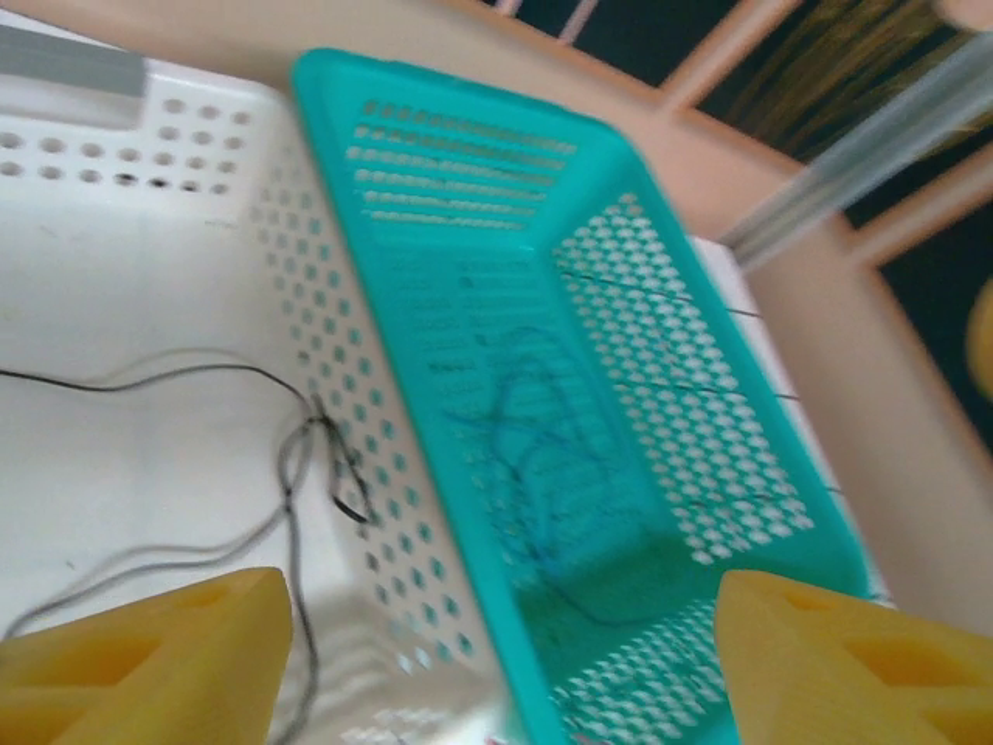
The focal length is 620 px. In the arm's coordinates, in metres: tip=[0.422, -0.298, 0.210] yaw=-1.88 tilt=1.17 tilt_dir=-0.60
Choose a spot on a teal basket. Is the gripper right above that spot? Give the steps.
Teal basket: pixel (466, 187)
Where the gripper would land: (203, 720)
Gap right in the picture ≈ 0.073 m
Gap up in the picture ≈ 0.309 m
Picture right, in the arm's axes = (cos(yaw), sin(yaw)) = (cos(-1.88), sin(-1.88)) = (-0.304, -0.953)
Picture up, in the arm's axes = (-sin(yaw), cos(yaw)) = (0.953, -0.304)
Move = gap right × picture right + gap up × picture up = 0.073 × (-0.304, -0.953) + 0.309 × (0.953, -0.304) = (0.272, -0.164) m
Target = tip + move = (0.422, -0.298) + (0.272, -0.164) = (0.694, -0.462) m
Distance to move = √(0.272² + (-0.164)²) = 0.318 m
Lined up (within 0.02 m)? 0.318 ≥ 0.02, so no
